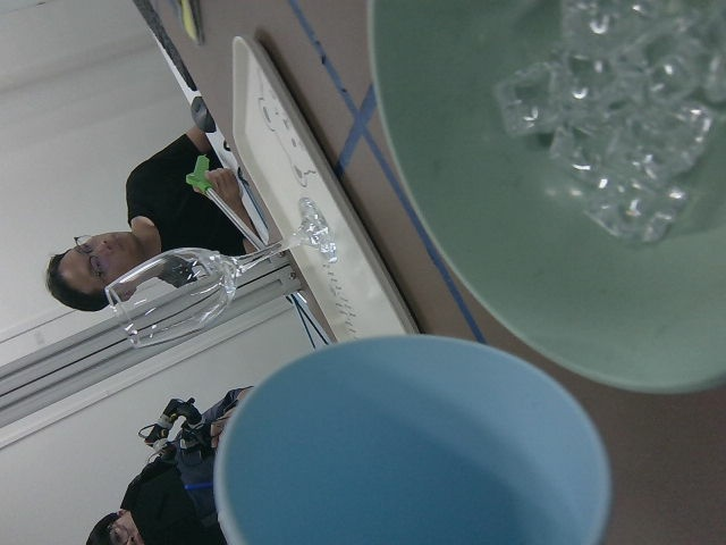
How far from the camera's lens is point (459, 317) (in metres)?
0.341

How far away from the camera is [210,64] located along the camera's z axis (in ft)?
2.020

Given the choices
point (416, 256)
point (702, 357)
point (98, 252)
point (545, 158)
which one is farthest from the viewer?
point (98, 252)

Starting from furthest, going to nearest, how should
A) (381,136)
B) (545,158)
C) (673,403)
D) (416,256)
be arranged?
1. (416,256)
2. (381,136)
3. (673,403)
4. (545,158)

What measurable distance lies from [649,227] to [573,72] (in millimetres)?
54

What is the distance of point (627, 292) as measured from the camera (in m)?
0.166

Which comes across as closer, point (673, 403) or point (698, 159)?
point (698, 159)

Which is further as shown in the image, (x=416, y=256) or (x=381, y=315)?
(x=381, y=315)

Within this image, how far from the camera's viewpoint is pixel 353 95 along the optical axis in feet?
1.086

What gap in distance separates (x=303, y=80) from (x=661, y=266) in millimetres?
302

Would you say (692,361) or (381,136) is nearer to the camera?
(692,361)

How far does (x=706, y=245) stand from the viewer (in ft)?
0.494

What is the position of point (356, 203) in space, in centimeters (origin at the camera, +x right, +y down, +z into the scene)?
(-0.5, -5.6, 40.9)

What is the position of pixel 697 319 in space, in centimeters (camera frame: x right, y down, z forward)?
(9.2, 1.2, 14.5)

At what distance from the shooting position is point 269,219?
71.0cm

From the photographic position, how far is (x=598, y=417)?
0.838 ft

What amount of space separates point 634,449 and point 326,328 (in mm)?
487

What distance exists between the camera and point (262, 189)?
620 mm

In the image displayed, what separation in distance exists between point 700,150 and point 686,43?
2.8 centimetres

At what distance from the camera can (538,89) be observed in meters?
0.177

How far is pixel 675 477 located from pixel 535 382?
0.385ft

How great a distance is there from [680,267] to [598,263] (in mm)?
25

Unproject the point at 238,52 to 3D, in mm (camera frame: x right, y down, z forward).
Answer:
(-108, -193, 457)
